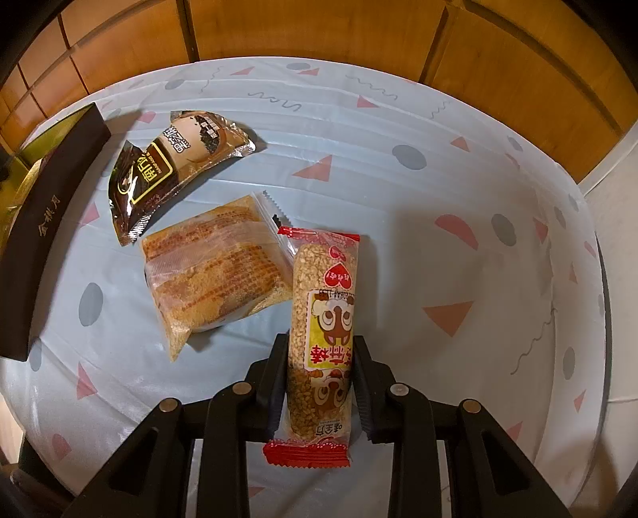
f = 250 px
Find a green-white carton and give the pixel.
This photo doesn't show any green-white carton.
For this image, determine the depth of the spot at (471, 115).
Looks like 22.2 cm.
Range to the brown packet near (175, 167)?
Looks like 13.7 cm.
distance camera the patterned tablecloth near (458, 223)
Looks like 15.8 cm.
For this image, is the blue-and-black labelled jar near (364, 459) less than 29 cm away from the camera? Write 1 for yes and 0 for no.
I can't answer that: there isn't a blue-and-black labelled jar in the photo.
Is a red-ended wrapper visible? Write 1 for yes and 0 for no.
1
